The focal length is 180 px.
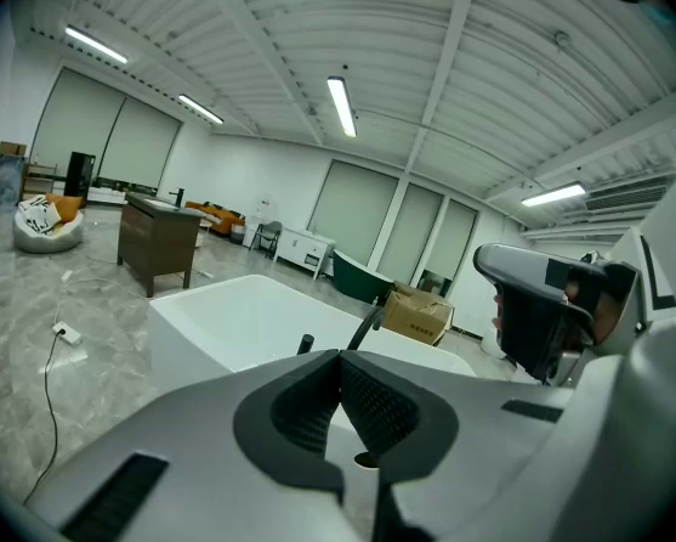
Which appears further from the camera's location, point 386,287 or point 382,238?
point 382,238

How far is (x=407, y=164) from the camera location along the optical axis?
308.4 cm

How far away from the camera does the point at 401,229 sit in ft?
12.168

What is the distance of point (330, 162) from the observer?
3766 millimetres

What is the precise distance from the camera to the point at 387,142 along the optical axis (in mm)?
2928

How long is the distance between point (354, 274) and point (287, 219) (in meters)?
2.160

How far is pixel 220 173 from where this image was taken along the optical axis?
430.7 centimetres

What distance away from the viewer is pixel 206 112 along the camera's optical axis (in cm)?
244.5

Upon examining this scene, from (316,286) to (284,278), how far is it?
22.92 inches

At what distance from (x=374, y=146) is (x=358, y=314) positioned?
128.07 inches

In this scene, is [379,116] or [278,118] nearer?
[379,116]

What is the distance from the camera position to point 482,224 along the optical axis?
3.244m

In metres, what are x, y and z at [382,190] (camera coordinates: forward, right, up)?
(3.680, 0.972, 1.744)

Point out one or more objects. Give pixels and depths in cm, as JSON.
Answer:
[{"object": "spout", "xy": [364, 323], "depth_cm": 43.1}]

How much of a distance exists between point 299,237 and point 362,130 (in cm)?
236.4

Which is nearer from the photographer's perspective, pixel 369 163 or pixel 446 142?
pixel 446 142

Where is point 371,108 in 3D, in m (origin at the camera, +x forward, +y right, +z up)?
(2.103, 0.497, 2.373)

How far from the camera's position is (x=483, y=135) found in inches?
65.36
